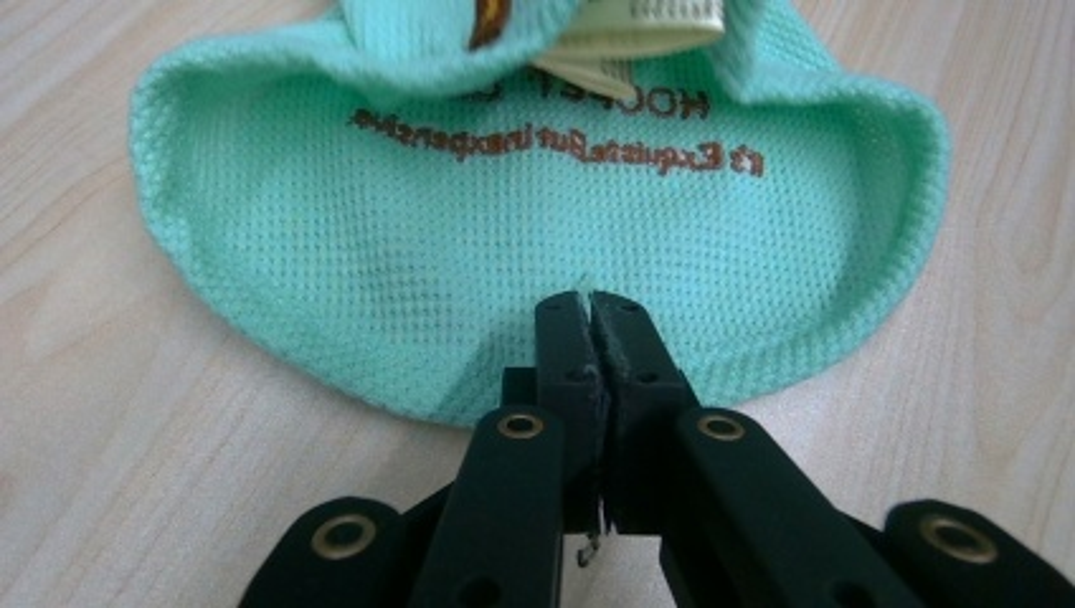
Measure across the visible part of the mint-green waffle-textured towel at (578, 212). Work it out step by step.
Physical size ≈ 14.6 cm
Edge pixels: (145, 212), (939, 212)
Size in pixels = 939 - 145 = 794 px
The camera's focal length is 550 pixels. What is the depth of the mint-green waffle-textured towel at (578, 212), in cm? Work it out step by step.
Depth = focal length * physical size / size in pixels = 550 * 14.6 / 794 = 10.1 cm
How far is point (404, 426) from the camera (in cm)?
9.6
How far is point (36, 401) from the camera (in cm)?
10.3
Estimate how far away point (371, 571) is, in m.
0.052
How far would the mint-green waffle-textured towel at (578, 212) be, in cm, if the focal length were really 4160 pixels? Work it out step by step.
Depth = focal length * physical size / size in pixels = 4160 * 14.6 / 794 = 76.5 cm
